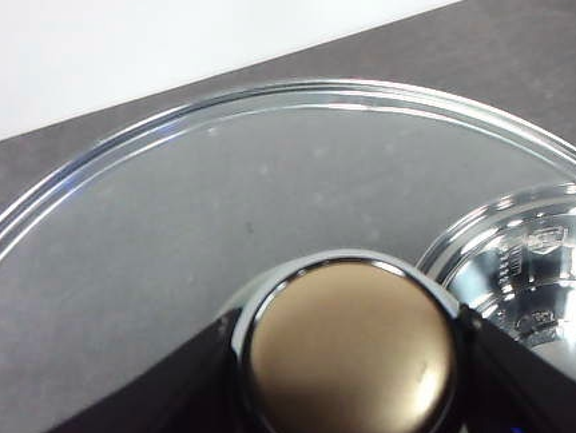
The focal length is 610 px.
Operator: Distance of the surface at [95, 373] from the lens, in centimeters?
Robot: Roughly 55.8 centimeters.
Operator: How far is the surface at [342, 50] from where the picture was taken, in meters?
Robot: The depth is 0.813 meters.
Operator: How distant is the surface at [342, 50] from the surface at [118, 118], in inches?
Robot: That's roughly 12.2 inches.
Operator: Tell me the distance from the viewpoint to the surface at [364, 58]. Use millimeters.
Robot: Close to 787 millimeters.
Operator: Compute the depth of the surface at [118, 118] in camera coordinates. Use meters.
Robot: About 0.825 meters.
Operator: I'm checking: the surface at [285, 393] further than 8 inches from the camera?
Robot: No
